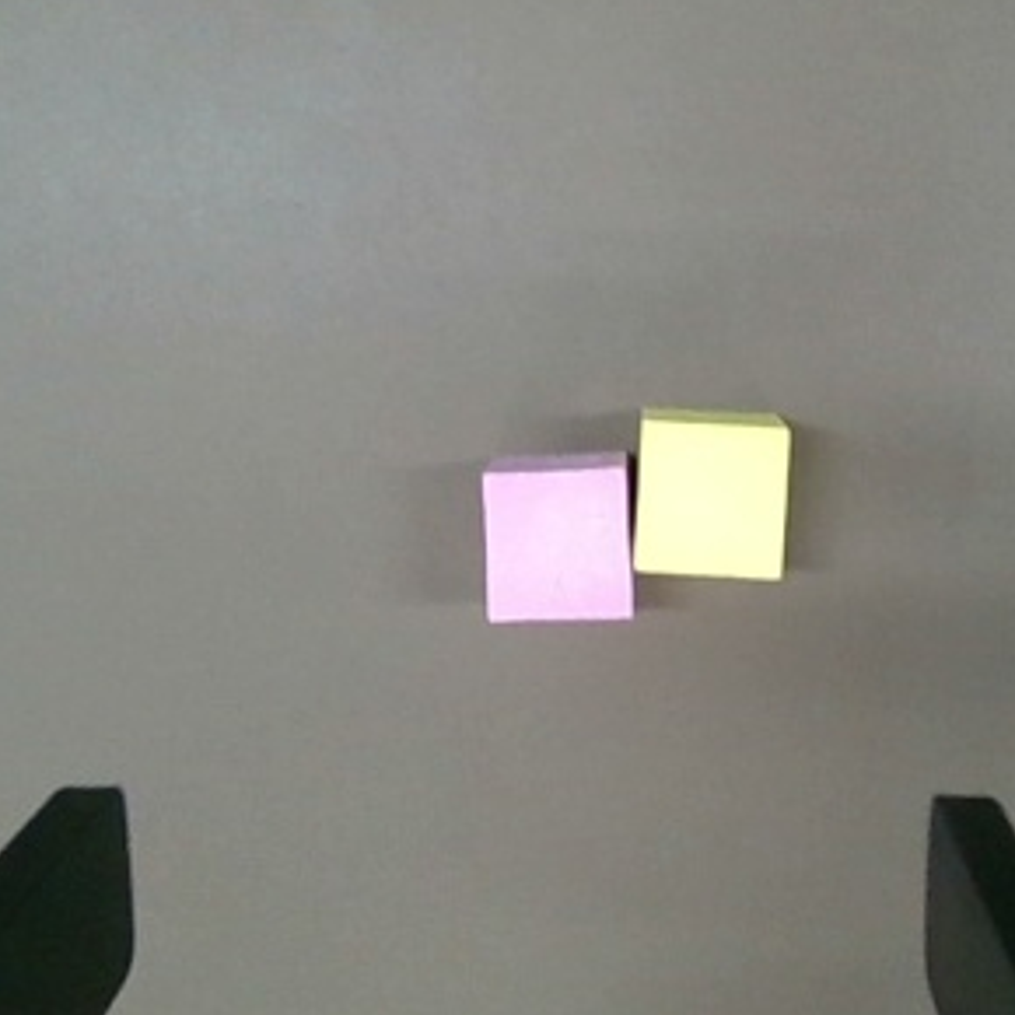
From the camera, how far is the pink block at column 558, row 512, in centimetres? Tell me briefly.
55.5 cm, roughly.

How far should the jaws open to grab the pink block at column 558, row 512, in centimetres? Tell me briefly.
Best guess: 5.7 cm.

Can you tell whether the yellow block at column 715, row 467 is broader than 2.8 cm? Reply YES or NO.
YES

